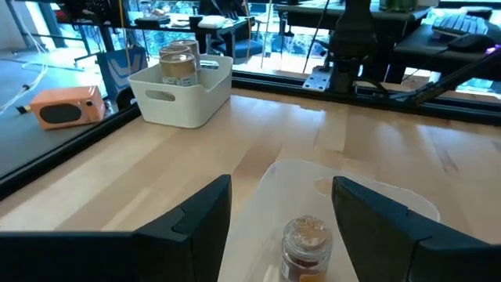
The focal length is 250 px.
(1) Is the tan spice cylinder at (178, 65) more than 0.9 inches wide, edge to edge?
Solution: yep
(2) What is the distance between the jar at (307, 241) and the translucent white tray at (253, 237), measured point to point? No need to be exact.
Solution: around 3 inches
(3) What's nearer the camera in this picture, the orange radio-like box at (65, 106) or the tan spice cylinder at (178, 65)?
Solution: the tan spice cylinder
